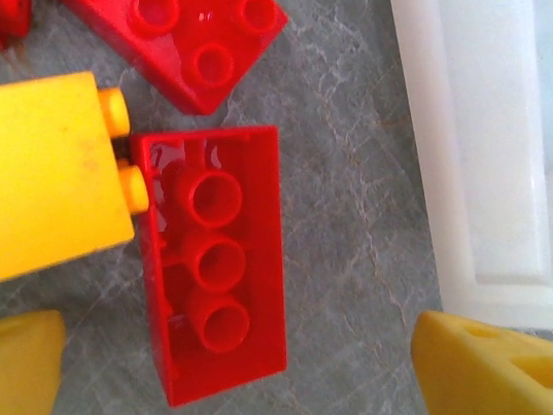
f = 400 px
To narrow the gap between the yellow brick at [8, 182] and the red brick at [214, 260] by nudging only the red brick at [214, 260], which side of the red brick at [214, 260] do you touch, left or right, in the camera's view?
Right.
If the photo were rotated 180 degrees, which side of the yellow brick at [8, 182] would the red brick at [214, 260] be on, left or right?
Left.
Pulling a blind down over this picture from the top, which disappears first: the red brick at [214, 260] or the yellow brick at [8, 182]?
The yellow brick.
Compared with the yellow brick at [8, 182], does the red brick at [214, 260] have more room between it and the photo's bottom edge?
No.
